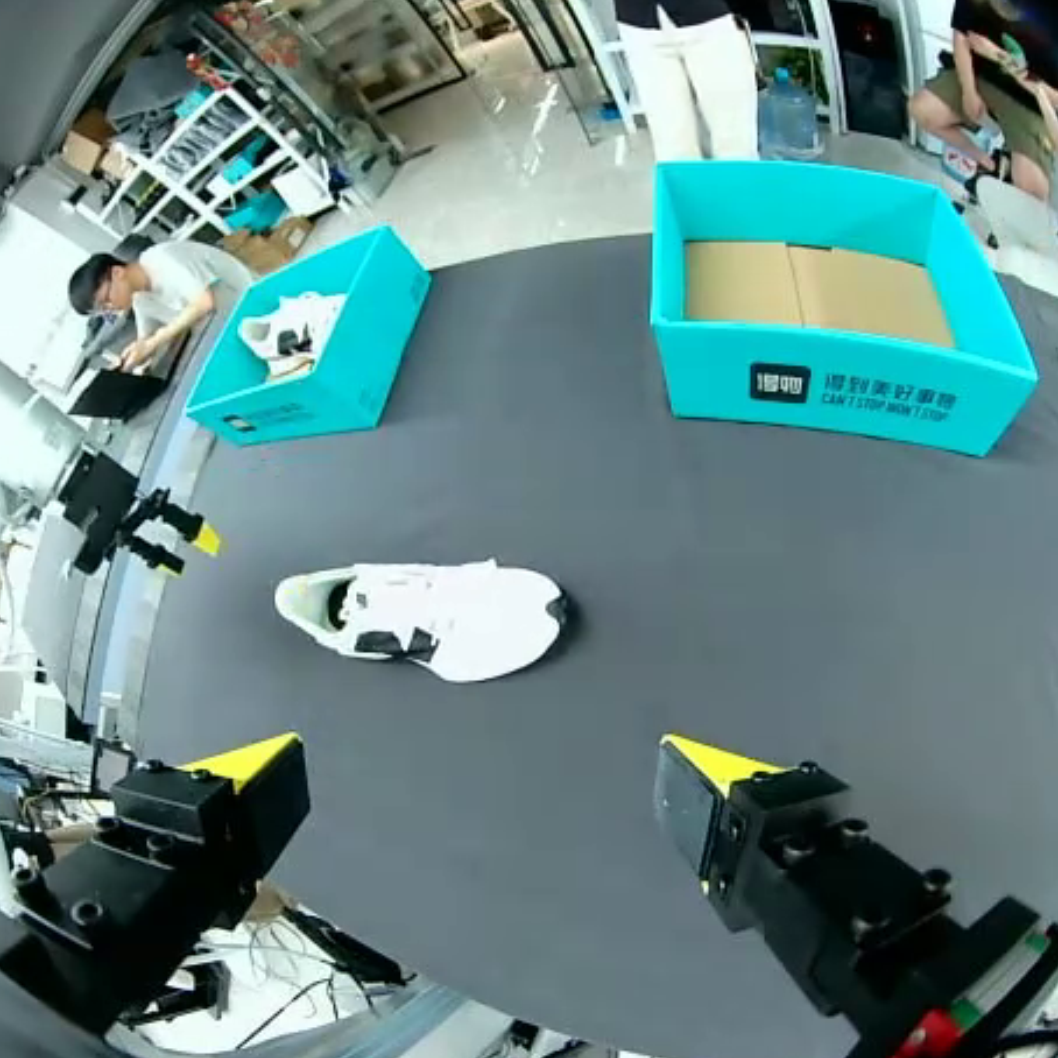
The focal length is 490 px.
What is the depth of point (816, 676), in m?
0.342
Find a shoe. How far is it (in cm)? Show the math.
Position in the image: (429, 618)
Edge pixels: (418, 565), (421, 667)
Span in pixels = √((421 − 418)² + (667 − 565)²) = 102 px
Real span ≈ 10.1 cm
Depth = focal length × real span ÷ span in pixels = 490 × 10.1 ÷ 102 = 48.5 cm
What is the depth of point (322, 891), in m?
0.492
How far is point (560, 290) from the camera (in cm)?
58.4
